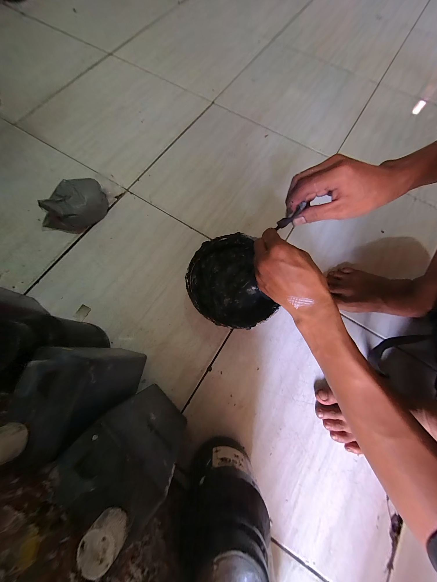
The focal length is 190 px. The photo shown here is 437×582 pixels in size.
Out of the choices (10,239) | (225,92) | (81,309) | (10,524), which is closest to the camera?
(10,524)

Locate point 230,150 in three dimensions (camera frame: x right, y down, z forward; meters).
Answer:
(0.034, -0.393, 0.542)

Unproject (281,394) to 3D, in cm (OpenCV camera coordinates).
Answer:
(12.0, 19.6, 36.8)

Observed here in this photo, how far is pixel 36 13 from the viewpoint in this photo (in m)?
0.710

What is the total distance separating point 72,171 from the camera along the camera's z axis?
1.651ft

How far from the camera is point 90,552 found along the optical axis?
125 mm

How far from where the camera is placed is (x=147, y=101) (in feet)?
1.902

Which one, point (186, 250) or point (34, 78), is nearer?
point (186, 250)

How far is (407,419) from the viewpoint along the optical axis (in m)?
0.186

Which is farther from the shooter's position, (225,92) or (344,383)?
(225,92)

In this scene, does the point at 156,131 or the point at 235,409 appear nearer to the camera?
the point at 235,409

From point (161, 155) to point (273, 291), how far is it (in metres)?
0.510

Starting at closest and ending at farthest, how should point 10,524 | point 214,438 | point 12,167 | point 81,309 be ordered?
point 10,524 < point 214,438 < point 81,309 < point 12,167

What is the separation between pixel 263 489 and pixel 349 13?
1.483m

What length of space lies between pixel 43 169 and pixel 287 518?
0.912 m

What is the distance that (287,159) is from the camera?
0.514 m

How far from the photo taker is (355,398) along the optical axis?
0.205 m

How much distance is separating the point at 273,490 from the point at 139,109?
0.962m

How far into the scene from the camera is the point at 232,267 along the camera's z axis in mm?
356

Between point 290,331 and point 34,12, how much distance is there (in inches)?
55.55

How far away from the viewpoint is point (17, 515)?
0.149 meters

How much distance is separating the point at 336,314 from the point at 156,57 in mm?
1024

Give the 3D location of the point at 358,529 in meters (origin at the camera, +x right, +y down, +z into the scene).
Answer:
(0.229, 0.390, 0.317)
